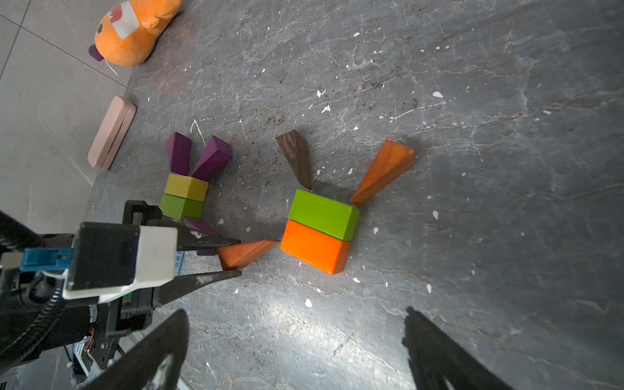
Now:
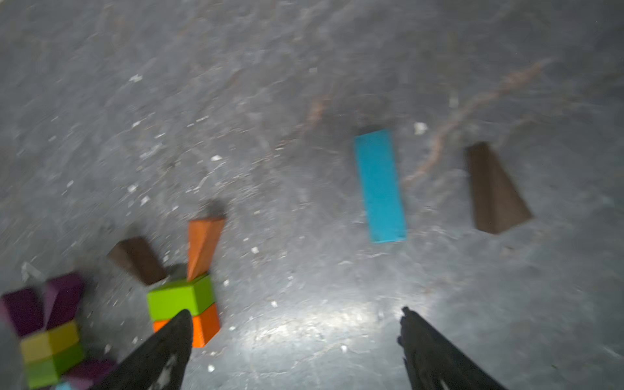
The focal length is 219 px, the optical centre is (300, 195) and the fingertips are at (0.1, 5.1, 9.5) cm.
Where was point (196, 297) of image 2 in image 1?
[348, 222]
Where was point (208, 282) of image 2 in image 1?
[357, 216]
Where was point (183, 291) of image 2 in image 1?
[339, 207]
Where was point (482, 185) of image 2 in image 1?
out of view
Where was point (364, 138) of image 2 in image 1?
out of view
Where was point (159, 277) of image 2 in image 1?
[307, 185]
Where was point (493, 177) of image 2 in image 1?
out of view
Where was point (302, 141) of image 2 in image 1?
[595, 113]
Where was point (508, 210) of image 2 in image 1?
out of view
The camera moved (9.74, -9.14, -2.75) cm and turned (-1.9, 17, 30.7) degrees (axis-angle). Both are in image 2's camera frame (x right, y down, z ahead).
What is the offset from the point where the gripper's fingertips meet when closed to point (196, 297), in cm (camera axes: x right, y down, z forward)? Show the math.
Same point in image 1: (348, 222)
Lens distortion: small
With the camera's turn undone = (348, 222) rotated by (1.9, -17, -30.7) degrees = (290, 204)
Shift in x = 290 - 196 = 94 px
Pixels from centre = 290 - 300 = -10 px
Depth = (focal length * move right - pixels from centre * move ahead) / shift = (219 * 9.74 - (-10) * (-2.75)) / 94 = (2133.06 - 27.5) / 94 = 2105.56 / 94 = 22.4 cm
Right of the camera ≈ -10.6 cm
Down from the camera ≈ 9.7 cm
From the fingertips = (right, down, depth) - fingertips = (-10.6, 9.7, 22.4) - (0.1, 5.1, 9.5) = (-10.7, 4.6, 12.9) cm
Between the fingers? no
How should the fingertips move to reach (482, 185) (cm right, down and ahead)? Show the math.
Same point in image 1: out of view, so can't triangulate
Estimated depth ≈ 17.4 cm
Right of the camera = (x - centre x) * depth / focal length = (482 - 300) * 17.4 / 219 = 14.5 cm
Down from the camera = (y - centre y) * depth / focal length = (185 - 195) * 17.4 / 219 = -0.8 cm
From the fingertips = (right, down, depth) - fingertips = (14.5, -0.8, 17.4) - (0.1, 5.1, 9.5) = (14.4, -5.9, 7.9) cm
Between the fingers? no
